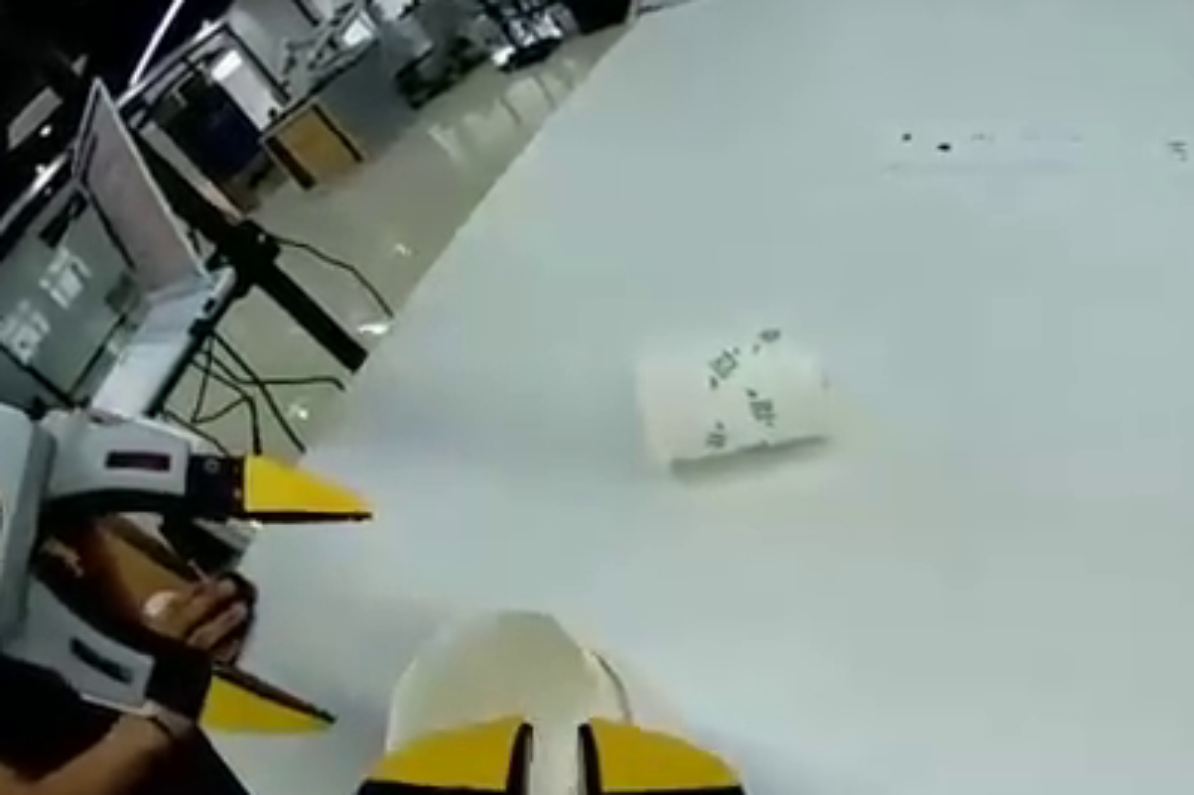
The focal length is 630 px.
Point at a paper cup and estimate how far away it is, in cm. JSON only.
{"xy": [754, 391], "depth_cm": 27.1}
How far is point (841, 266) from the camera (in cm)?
36.0
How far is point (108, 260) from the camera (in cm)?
461.1
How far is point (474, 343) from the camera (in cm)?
52.4
